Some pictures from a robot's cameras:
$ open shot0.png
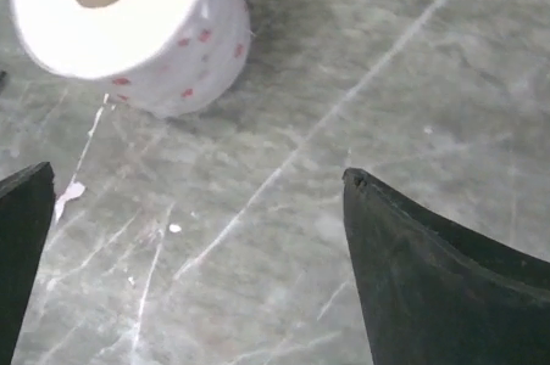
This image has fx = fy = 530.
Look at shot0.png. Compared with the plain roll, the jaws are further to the right in the image.
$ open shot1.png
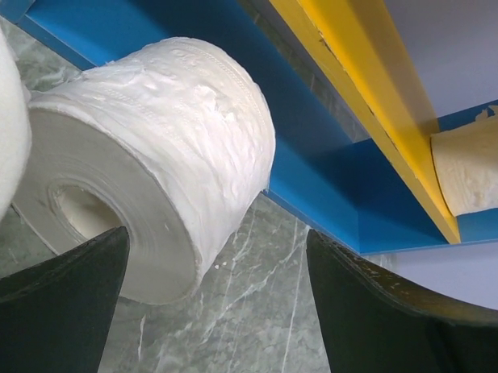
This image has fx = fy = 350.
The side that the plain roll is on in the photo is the right.
